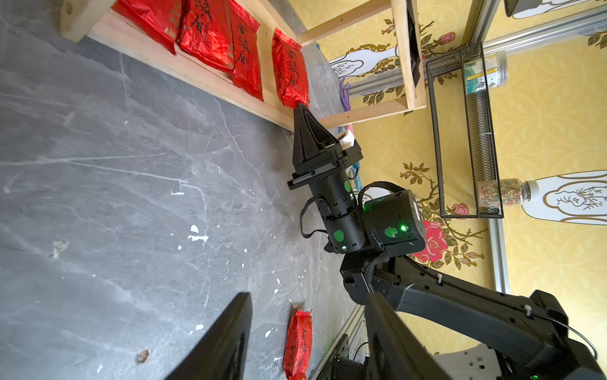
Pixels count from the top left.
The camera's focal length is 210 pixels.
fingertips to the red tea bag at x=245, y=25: 29.7 cm
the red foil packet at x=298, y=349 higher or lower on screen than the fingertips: lower
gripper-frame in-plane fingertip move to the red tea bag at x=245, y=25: 7.4 cm to the left, 13.4 cm up
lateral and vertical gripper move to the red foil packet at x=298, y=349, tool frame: 1.1 cm to the left, 28.7 cm down
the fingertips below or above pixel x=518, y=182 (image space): below
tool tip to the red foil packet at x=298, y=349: 31.5 cm
